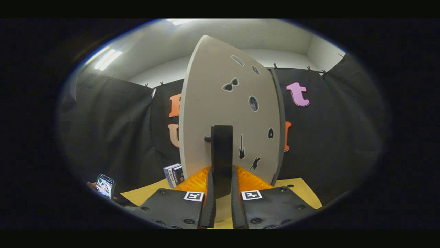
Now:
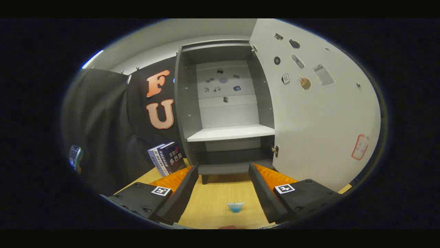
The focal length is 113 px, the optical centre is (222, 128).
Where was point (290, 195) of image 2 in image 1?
on the gripper
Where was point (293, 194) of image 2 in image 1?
on the gripper
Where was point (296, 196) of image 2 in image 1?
on the gripper
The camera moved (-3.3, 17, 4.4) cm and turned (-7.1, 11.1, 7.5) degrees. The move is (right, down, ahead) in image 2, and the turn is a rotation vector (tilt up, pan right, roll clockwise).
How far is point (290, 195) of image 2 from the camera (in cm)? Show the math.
In image 1: it moves with the camera, so can't triangulate
Depth by eye ≈ 6.1 cm
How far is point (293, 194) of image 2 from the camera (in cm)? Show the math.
In image 1: it moves with the camera, so can't triangulate
Depth by eye ≈ 6.1 cm
